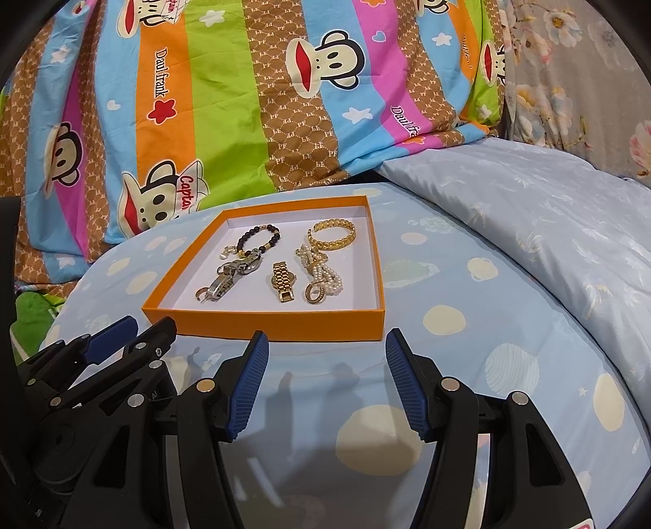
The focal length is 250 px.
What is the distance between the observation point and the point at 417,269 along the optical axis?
0.23m

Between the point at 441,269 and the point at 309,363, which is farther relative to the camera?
the point at 441,269

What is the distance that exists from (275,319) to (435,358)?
4.37 inches

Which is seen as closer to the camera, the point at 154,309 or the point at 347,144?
the point at 154,309

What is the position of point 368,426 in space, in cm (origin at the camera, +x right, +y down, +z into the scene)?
(2.3, 8.7, 12.4)

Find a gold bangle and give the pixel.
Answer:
[331, 235]

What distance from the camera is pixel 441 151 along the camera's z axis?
45.8cm

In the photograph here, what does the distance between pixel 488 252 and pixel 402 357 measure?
21.7 cm

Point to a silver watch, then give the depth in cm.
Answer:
(232, 276), 23.9 cm

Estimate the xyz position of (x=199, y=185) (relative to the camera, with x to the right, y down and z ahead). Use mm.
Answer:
(-254, -175, 432)

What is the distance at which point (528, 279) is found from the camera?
7.68 inches

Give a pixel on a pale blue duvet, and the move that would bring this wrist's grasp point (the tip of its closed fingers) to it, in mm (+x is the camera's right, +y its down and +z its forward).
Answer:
[529,211], offset (261, -118, 114)

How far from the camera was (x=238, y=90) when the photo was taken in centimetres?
40.7

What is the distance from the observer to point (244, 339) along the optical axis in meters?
0.18

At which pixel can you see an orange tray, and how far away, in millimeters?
[264, 323], 168 millimeters

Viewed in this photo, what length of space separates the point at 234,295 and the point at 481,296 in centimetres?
22.7

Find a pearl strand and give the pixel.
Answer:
(326, 281)

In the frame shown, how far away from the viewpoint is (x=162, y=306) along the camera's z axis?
0.20 m

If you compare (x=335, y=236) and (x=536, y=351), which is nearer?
(x=536, y=351)

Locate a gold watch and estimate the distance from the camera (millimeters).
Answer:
(282, 281), 220 millimeters

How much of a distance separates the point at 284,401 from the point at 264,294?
0.358 ft

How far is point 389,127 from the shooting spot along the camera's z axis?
47.7 centimetres

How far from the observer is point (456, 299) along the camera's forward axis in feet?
0.63
